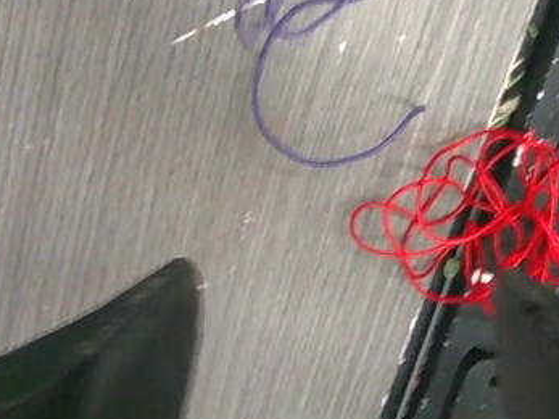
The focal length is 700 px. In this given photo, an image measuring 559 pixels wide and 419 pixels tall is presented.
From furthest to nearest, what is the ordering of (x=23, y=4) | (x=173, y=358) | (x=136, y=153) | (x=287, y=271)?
(x=287, y=271) → (x=136, y=153) → (x=23, y=4) → (x=173, y=358)

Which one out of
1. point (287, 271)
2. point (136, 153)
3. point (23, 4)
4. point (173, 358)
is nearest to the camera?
point (173, 358)

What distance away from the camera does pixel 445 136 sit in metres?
0.275

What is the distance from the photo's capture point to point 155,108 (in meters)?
0.261

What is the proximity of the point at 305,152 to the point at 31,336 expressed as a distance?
130 millimetres

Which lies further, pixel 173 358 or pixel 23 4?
pixel 23 4

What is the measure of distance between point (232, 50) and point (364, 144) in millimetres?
62

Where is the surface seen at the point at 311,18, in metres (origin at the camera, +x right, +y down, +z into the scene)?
(0.012, -0.070, 0.255)

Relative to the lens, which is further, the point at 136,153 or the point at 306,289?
the point at 306,289

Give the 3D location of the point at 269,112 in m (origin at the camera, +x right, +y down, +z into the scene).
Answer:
(-0.003, -0.037, 0.265)

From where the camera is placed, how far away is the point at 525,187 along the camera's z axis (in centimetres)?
28.4

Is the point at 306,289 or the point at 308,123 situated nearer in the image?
the point at 308,123

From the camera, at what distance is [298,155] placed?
272 millimetres

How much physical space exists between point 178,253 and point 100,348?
0.604 feet

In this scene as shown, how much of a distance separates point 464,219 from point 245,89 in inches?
4.19

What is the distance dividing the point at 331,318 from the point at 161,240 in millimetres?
78

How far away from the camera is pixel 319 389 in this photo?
12.14 inches

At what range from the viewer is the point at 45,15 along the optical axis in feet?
0.811

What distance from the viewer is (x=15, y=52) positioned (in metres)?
0.250

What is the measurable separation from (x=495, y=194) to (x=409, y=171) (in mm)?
39

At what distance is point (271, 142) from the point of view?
0.269 metres

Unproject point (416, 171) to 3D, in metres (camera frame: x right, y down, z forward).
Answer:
(0.056, -0.015, 0.279)

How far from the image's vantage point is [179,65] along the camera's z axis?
0.257m
